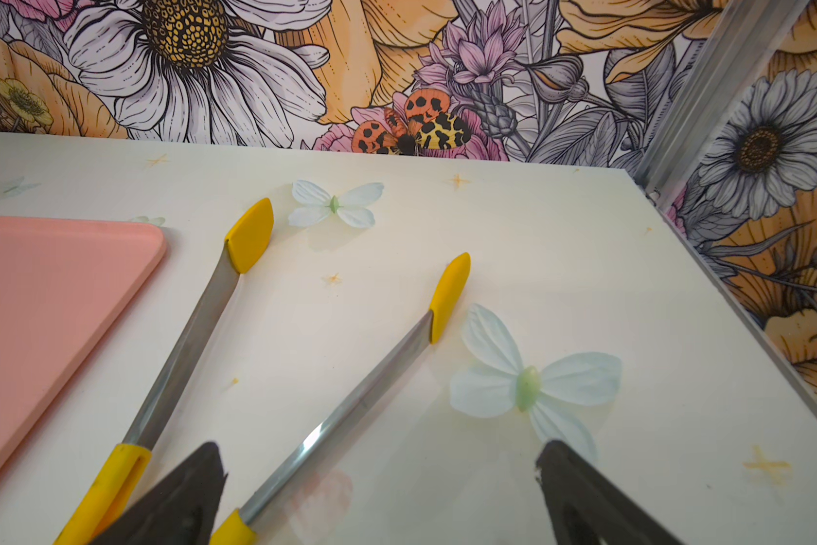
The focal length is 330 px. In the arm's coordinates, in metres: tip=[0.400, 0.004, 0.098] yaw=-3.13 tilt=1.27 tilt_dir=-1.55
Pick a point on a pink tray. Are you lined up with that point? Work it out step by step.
Pink tray: pixel (31, 284)
Spot straight below the gripper: (386, 523)
Gap right in the image ≈ -0.277 m
Gap up in the image ≈ 0.138 m
Image right, in the arm's axes = (cos(yaw), sin(yaw)) = (cos(-3.13), sin(-3.13)) = (-1.000, -0.012)
Image up, in the arm's axes = (-sin(yaw), cos(yaw)) = (0.012, -1.000)
Move = gap right × image right + gap up × image up = -0.277 × (-1.000, -0.012) + 0.138 × (0.012, -1.000) = (0.279, -0.135) m
Goal = tip + move = (0.400, 0.004) + (0.279, -0.135) = (0.679, -0.131) m
Length of the move = √(0.279² + (-0.135)²) = 0.310 m
Lined up (within 0.02 m)? 0.310 ≥ 0.02, so no
